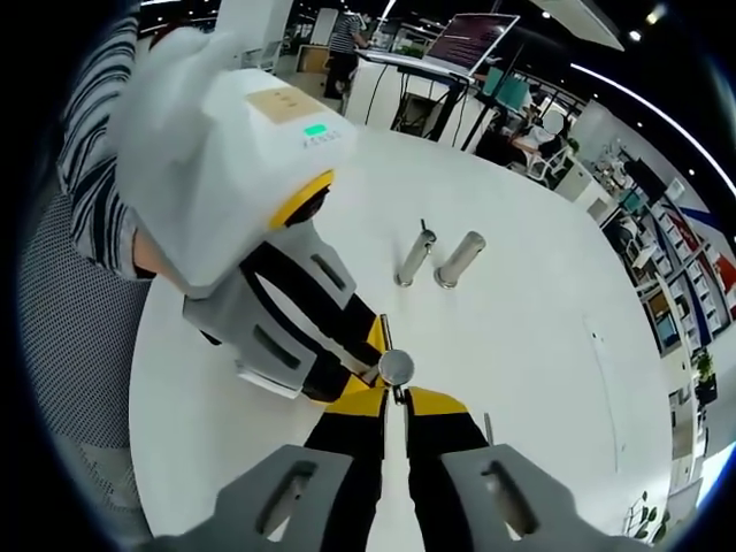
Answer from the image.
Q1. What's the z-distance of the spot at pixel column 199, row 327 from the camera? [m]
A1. Looks like 0.07 m.

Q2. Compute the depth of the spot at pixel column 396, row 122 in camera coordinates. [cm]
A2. 185 cm from the camera.

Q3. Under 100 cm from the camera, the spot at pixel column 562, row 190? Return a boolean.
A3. False

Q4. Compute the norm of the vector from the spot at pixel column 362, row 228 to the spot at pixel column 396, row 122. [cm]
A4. Just about 210 cm.

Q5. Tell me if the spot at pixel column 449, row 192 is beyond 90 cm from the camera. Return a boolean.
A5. False

